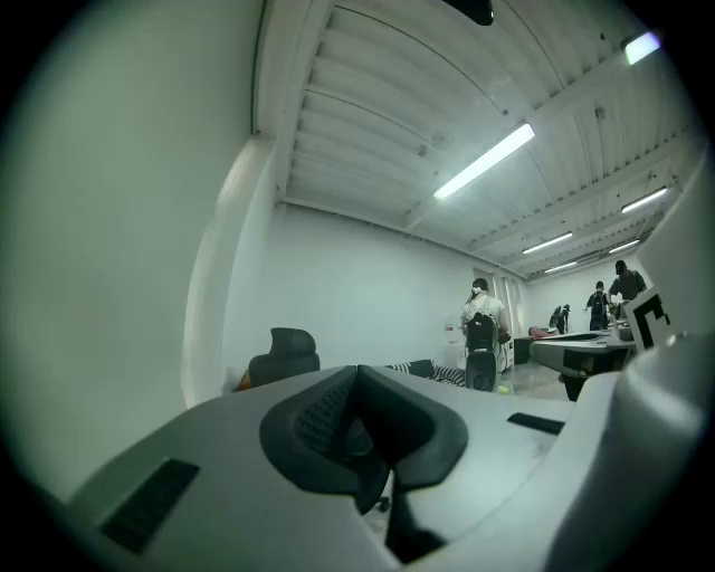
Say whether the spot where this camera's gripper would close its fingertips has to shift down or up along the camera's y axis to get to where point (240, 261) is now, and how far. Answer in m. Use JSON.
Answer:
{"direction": "up", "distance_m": 0.192}

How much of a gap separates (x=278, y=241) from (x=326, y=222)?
2.448 ft

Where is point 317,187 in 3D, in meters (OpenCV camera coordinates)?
(-0.509, -1.315, 2.075)

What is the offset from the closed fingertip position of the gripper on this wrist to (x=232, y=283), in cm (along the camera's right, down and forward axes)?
(-68.3, -6.1, 70.6)

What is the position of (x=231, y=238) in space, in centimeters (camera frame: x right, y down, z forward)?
(-69.6, -25.9, 81.4)

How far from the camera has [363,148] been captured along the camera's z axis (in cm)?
151.5

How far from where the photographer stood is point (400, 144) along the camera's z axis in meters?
1.451

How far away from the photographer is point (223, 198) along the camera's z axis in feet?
2.714

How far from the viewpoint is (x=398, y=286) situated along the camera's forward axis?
259.2 centimetres

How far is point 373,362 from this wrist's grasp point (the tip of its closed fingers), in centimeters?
227.9

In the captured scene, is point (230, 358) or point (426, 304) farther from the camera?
point (426, 304)

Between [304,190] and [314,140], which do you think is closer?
[314,140]

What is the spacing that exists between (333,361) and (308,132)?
2.538 m

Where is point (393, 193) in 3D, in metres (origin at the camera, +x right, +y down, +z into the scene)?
(0.537, -1.282, 2.195)

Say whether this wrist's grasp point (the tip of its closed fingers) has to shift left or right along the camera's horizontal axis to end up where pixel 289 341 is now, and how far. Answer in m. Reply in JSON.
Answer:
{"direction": "left", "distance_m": 0.400}

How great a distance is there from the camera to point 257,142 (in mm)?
991

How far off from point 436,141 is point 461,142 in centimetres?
61.2

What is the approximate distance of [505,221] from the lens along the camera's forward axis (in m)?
2.534

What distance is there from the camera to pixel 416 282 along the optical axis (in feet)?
9.065

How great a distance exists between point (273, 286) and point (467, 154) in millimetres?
2705

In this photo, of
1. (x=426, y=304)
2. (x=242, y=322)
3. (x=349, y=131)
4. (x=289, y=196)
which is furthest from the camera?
(x=426, y=304)

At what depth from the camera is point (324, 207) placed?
7.178 feet

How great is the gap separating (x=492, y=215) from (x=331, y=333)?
3315mm

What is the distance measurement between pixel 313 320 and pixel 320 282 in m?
0.483

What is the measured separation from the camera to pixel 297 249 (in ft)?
6.859

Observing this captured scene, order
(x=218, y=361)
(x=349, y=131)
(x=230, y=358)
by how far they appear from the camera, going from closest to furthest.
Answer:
(x=218, y=361)
(x=230, y=358)
(x=349, y=131)

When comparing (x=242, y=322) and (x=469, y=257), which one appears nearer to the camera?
(x=242, y=322)
